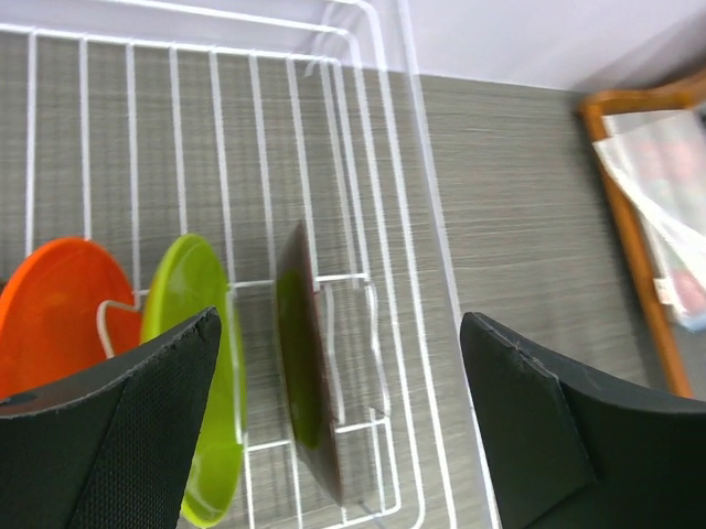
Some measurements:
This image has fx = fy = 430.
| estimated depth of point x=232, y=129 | 347 millimeters. |
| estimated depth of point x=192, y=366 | 121 millimeters. |
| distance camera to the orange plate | 204 millimeters. |
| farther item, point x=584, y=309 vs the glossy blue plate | Not visible. |
